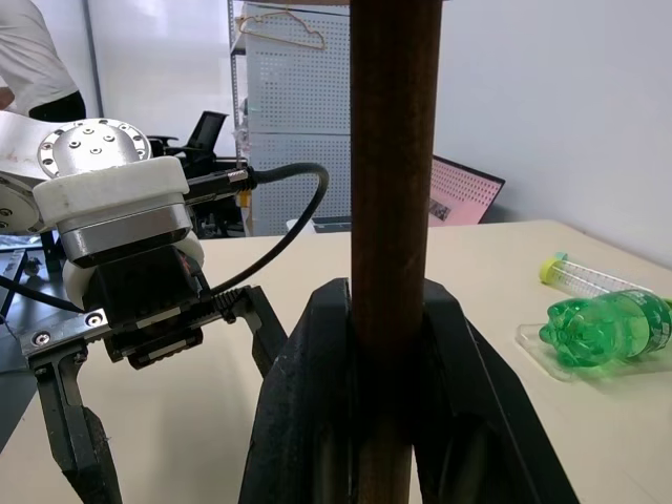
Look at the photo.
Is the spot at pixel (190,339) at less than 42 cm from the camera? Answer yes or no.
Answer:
Yes.
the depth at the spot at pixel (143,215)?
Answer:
15.6 cm.
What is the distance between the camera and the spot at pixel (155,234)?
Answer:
15.7 cm.
